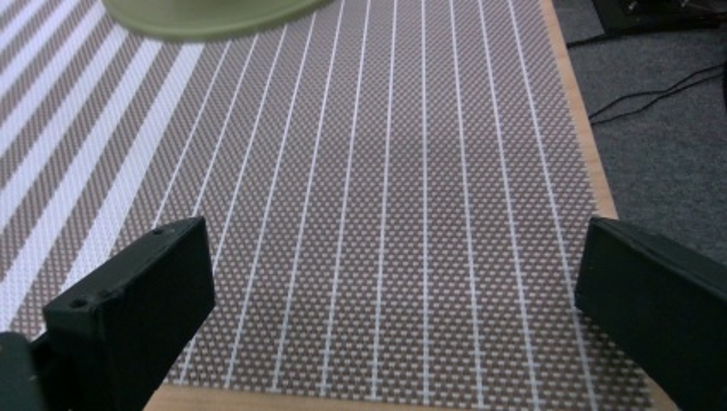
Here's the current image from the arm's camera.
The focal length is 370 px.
[INFO] the spot at pixel (700, 214) observed depth: 79.0 cm.
[INFO] distant one of the spot at pixel (602, 28), the spot at pixel (28, 307): The spot at pixel (602, 28).
[INFO] direct distance the spot at pixel (88, 259)–the spot at pixel (662, 250): 15.5 cm.
[INFO] camera-to-spot at pixel (88, 259) distance: 12.2 cm.
[INFO] depth of the spot at pixel (662, 250): 6.7 cm.
[INFO] lens-to-spot at pixel (84, 247) distance: 12.5 cm.
[INFO] the spot at pixel (304, 317) camera range: 10.5 cm.
